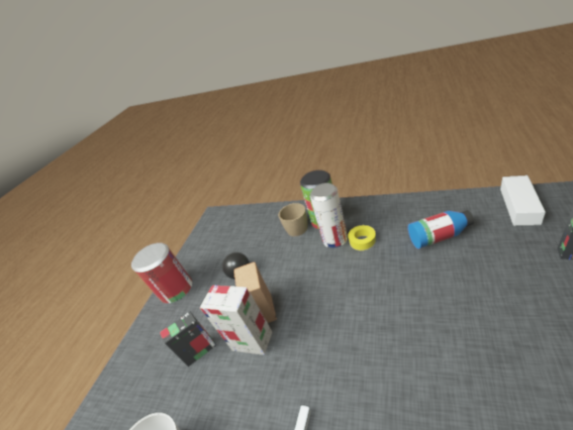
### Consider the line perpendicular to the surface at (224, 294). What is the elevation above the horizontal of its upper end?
90°

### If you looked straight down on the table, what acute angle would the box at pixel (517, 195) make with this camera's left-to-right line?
75°

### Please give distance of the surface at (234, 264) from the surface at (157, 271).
141 mm

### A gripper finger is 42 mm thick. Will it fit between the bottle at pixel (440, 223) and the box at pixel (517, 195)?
Yes

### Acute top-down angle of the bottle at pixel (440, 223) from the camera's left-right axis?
10°

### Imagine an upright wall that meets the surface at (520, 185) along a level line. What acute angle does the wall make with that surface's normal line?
0°

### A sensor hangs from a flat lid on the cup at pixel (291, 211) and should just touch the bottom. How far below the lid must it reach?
49 mm

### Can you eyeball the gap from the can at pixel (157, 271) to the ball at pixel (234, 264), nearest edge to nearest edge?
80 mm

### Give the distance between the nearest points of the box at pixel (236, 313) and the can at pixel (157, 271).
168 mm

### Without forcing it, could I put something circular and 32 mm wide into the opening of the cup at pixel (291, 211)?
Yes

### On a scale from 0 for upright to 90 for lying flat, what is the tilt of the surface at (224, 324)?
0°

